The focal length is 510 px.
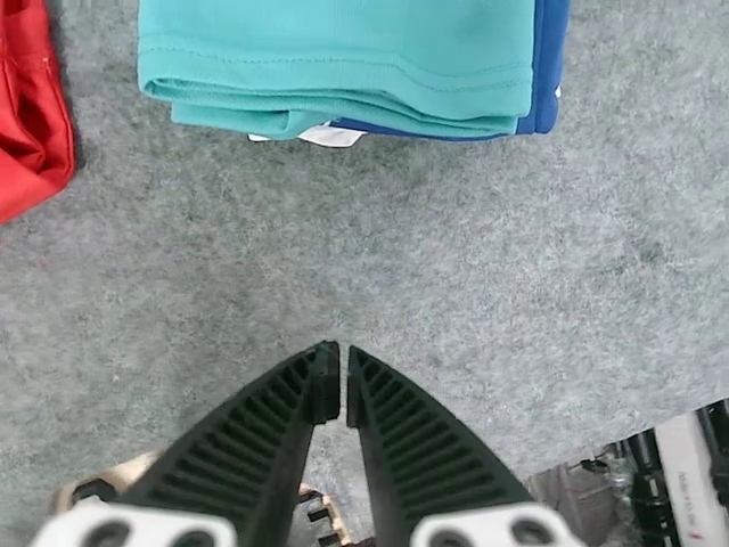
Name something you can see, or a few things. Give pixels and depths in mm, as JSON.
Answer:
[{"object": "blue shirt", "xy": [547, 81], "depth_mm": 199}]

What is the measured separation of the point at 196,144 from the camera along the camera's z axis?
9.33 inches

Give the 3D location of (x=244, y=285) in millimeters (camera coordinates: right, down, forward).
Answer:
(-64, 6, 252)

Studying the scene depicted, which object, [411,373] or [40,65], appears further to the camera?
[411,373]

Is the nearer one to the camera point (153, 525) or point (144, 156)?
point (153, 525)

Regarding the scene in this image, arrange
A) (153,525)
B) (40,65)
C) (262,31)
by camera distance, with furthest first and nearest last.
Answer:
(40,65)
(262,31)
(153,525)

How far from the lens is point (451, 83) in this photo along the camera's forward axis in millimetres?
192

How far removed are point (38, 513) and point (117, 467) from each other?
47mm

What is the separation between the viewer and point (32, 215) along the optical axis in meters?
0.233

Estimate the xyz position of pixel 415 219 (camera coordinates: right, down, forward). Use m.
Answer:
(0.020, -0.028, 0.259)

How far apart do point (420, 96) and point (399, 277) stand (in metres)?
0.099

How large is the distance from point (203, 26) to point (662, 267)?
0.255 m

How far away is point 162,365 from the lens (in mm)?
253

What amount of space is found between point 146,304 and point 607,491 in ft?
4.156

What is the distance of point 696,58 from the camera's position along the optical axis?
0.864 feet

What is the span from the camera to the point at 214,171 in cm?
24.0

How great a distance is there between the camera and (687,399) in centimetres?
30.1

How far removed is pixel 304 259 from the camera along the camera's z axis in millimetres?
254
